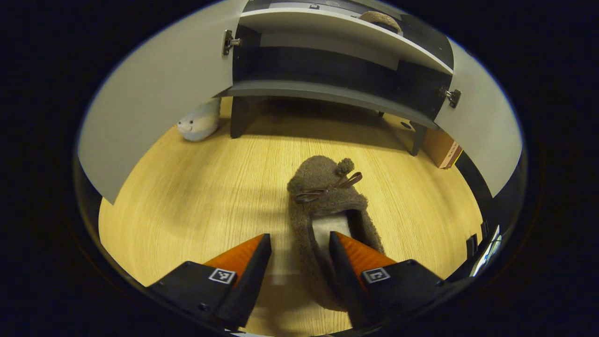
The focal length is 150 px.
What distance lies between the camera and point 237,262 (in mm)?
86

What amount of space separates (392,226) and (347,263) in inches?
6.50

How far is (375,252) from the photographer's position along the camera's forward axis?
0.096 m

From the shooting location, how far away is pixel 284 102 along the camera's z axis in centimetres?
44.4

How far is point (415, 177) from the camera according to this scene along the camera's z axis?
0.929 ft

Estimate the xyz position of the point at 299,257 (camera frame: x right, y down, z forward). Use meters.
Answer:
(0.001, 0.123, 0.159)

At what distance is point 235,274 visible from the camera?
0.216 feet

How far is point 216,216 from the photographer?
0.588 ft

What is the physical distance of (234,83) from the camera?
232 mm

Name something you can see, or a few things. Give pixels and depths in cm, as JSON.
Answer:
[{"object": "brown slipper", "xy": [327, 206], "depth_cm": 15.0}, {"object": "wood floor", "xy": [196, 196], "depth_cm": 19.4}]

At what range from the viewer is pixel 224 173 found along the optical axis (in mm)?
232

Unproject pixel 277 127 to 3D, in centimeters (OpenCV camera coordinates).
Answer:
(-5.0, -11.6, 33.7)

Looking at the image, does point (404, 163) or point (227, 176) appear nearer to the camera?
point (227, 176)

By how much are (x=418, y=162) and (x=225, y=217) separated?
1.565ft

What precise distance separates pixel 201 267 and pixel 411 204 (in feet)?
1.088

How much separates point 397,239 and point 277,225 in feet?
0.634

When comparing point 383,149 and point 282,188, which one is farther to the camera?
point 383,149

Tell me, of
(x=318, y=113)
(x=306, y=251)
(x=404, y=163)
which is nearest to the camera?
(x=306, y=251)
